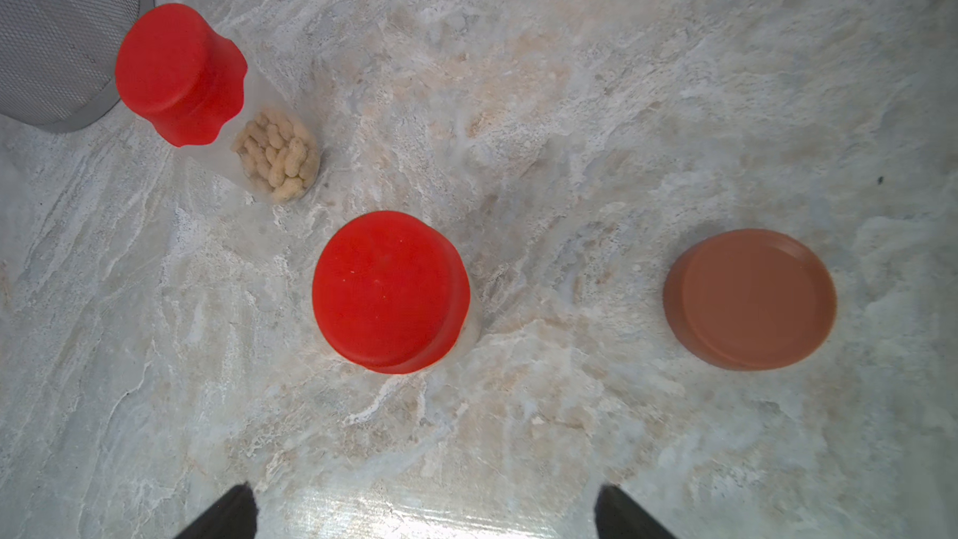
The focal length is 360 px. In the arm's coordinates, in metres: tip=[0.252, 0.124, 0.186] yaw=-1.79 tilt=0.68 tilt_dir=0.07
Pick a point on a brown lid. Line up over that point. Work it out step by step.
Brown lid: at (748, 296)
Spot straight below the gripper: (485, 419)
Gap right in the picture ≈ 0.165 m
Gap up in the picture ≈ 0.077 m
Picture right, in the arm's axes = (cos(yaw), sin(yaw)) = (cos(-1.79), sin(-1.79)) = (-0.217, -0.976)
Picture up, in the arm's axes = (-sin(yaw), cos(yaw)) = (0.976, -0.217)
Move = gap right × picture right + gap up × picture up = 0.165 × (-0.217, -0.976) + 0.077 × (0.976, -0.217) = (0.039, -0.178) m
New position = tip + move = (0.252, 0.124) + (0.039, -0.178) = (0.291, -0.054) m
Length of the move = √(0.039² + (-0.178)²) = 0.182 m
Lined up to begin with (within 0.02 m)? 0.182 ≥ 0.02, so no
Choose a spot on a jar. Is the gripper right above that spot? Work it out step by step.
Jar: at (188, 81)
Spot straight below the gripper: (485, 419)
Gap right in the picture ≈ -0.151 m
Gap up in the picture ≈ 0.181 m
Picture right, in the arm's axes = (cos(yaw), sin(yaw)) = (cos(-1.79), sin(-1.79)) = (-0.217, -0.976)
Picture up, in the arm's axes = (-sin(yaw), cos(yaw)) = (0.976, -0.217)
Move = gap right × picture right + gap up × picture up = -0.151 × (-0.217, -0.976) + 0.181 × (0.976, -0.217) = (0.209, 0.108) m
New position = tip + move = (0.252, 0.124) + (0.209, 0.108) = (0.461, 0.232) m
Length of the move = √(0.209² + 0.108²) = 0.235 m
Lined up (within 0.02 m)? 0.235 ≥ 0.02, so no
